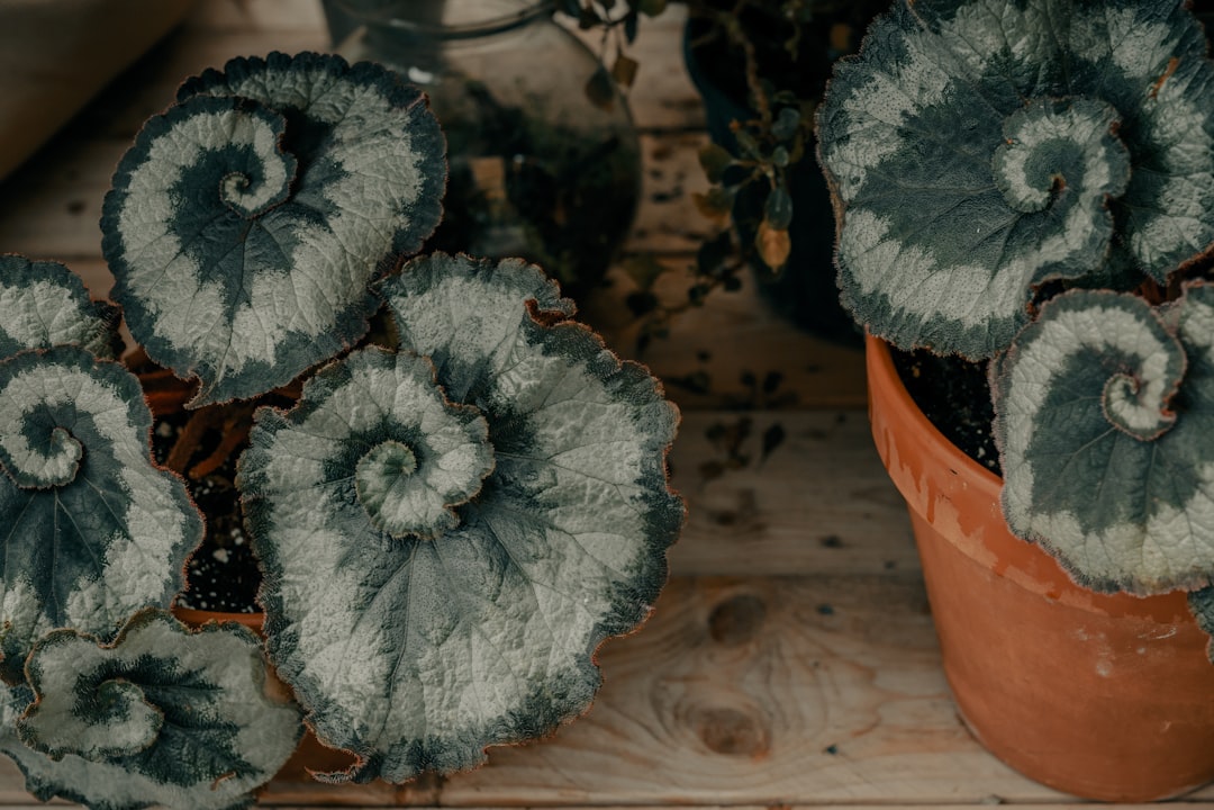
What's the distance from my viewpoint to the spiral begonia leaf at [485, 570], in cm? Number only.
51.2
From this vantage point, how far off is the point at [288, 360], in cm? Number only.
51.0
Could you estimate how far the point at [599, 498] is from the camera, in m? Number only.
0.512
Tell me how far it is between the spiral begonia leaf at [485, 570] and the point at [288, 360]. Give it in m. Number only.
0.082
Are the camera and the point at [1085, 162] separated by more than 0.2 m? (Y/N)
Y.
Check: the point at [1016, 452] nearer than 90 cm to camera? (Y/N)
Y.
